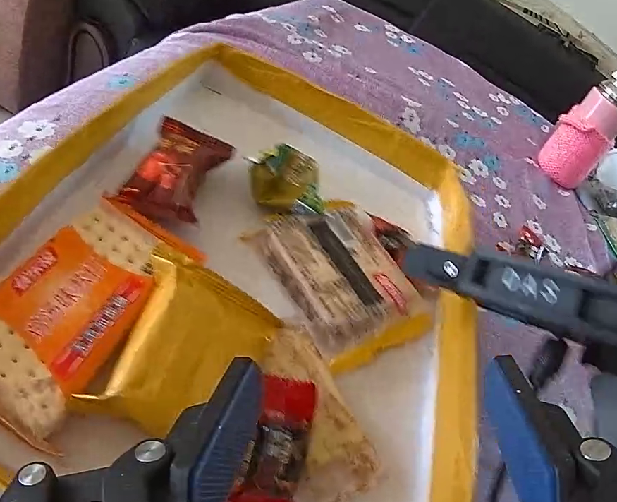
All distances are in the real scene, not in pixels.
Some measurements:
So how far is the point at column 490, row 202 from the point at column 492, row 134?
196 mm
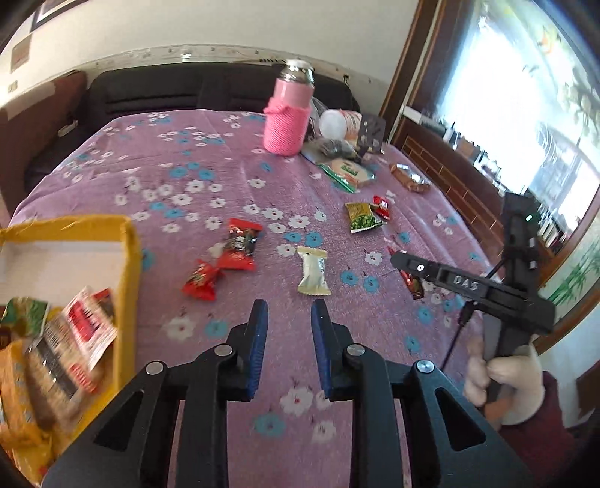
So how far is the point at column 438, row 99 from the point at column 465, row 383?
1623 mm
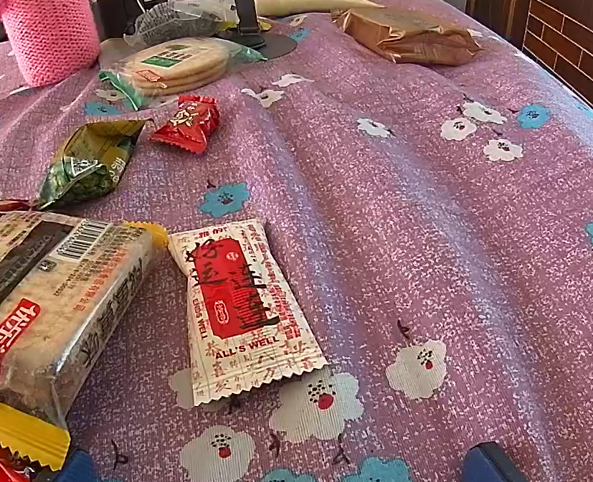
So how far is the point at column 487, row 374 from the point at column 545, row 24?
1150 mm
